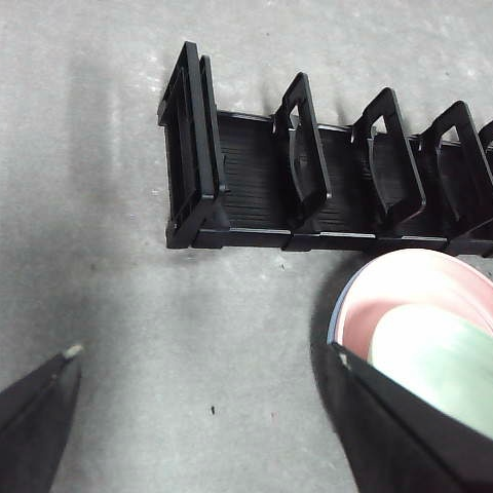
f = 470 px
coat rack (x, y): coat rack not found
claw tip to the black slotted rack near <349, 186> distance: 12.5 inches
